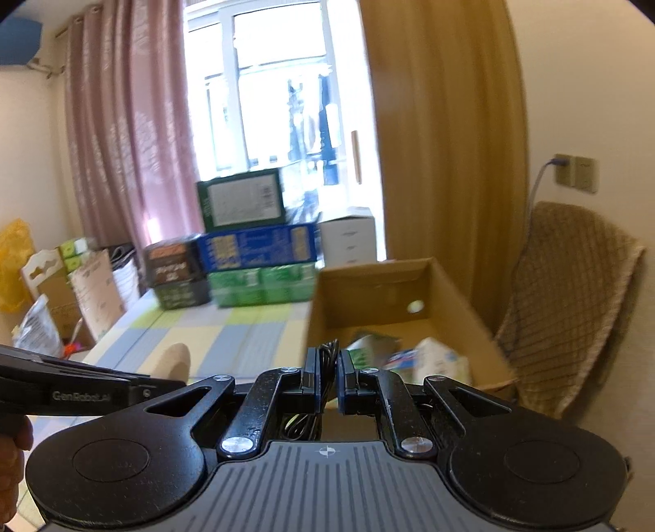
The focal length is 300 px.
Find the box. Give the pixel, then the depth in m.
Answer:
(369, 287), 0.557 m

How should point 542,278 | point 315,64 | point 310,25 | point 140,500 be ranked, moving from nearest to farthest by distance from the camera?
1. point 140,500
2. point 542,278
3. point 310,25
4. point 315,64

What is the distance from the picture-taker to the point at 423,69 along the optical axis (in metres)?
0.65

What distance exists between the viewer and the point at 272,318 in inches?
25.73

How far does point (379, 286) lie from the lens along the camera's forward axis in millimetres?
555

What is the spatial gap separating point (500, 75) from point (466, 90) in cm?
14.9

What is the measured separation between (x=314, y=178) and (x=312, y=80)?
737 mm

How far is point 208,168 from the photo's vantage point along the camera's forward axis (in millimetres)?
1552

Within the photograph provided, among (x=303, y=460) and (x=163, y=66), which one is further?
(x=163, y=66)

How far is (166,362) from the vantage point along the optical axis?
0.671 ft

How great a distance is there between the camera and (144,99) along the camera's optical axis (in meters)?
1.29

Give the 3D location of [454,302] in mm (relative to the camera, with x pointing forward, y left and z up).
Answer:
(414, -191, -28)

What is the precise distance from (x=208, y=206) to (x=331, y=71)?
4.121 ft

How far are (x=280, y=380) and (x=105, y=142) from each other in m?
2.02

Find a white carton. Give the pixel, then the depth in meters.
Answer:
(440, 360), 0.345 meters

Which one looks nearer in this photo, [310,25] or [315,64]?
[310,25]

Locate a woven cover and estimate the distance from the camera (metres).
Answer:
(573, 303), 0.559 metres

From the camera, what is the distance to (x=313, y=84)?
1.82m

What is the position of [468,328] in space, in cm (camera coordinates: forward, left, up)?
(36.2, -18.9, -5.9)

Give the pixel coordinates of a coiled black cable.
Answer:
(326, 356)

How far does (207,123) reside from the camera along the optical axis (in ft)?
4.99
